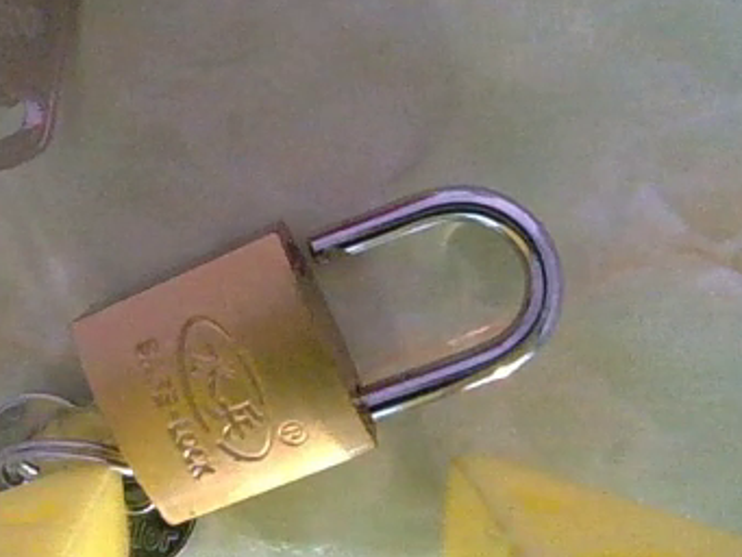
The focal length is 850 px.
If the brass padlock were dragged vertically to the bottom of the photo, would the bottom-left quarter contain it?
Yes.

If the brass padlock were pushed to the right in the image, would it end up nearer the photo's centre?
Yes.

